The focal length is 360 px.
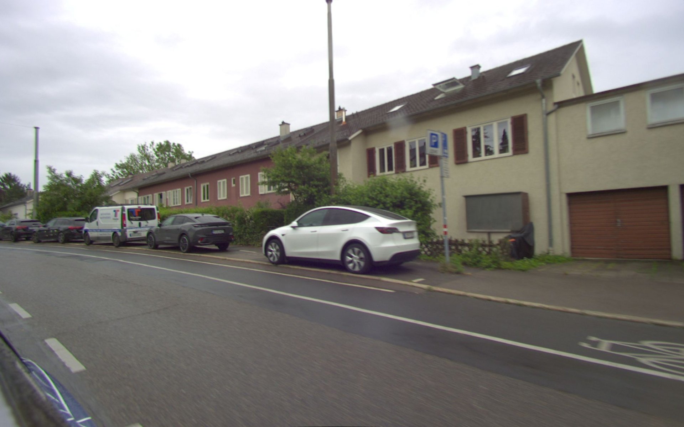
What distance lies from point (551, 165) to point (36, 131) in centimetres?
3534

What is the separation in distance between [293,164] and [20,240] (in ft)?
70.7

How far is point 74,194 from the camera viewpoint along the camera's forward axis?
93.2ft

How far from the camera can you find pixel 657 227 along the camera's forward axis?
10.9 meters

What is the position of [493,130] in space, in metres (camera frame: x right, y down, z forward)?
(7.42, -3.78, 16.79)

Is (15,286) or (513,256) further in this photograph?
(513,256)

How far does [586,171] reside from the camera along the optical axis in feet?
39.3

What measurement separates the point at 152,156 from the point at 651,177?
64.9m

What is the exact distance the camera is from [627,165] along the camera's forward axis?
11.2 metres

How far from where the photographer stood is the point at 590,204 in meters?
12.1

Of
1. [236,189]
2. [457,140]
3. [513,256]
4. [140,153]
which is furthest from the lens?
[140,153]

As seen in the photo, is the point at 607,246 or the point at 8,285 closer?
the point at 8,285

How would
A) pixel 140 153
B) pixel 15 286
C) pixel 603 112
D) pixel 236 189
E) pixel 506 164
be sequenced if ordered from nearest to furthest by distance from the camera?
pixel 15 286
pixel 603 112
pixel 506 164
pixel 236 189
pixel 140 153

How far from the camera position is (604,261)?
32.9 feet

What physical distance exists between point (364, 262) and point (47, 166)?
3038cm

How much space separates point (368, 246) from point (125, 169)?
5433 centimetres

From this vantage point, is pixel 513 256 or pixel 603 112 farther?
pixel 603 112

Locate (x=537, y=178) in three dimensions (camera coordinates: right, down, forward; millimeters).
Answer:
(7280, -1208, 12918)

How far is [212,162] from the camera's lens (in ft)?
90.9

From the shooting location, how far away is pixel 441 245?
35.1ft

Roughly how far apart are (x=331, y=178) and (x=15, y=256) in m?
13.2

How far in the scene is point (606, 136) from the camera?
1161cm

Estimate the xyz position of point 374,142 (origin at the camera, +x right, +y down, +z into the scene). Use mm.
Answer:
(1897, -3401, 17928)
